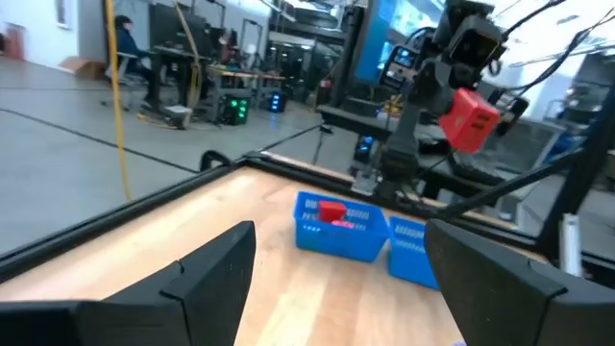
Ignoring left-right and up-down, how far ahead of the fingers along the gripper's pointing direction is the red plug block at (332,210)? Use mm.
372 millimetres more.

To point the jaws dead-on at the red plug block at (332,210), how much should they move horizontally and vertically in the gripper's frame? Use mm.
Move the gripper 25 millimetres to the right and 174 millimetres down.

